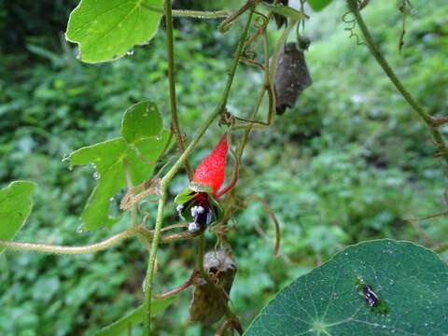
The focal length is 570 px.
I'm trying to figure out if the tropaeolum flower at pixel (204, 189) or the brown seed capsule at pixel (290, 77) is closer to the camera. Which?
The tropaeolum flower.
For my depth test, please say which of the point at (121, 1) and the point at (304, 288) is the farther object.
The point at (121, 1).
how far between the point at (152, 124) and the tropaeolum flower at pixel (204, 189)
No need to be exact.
About 46 mm.
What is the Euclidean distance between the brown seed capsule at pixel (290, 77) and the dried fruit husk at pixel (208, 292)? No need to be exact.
About 98 mm.
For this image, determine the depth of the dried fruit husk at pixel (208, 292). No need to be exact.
About 203 mm.
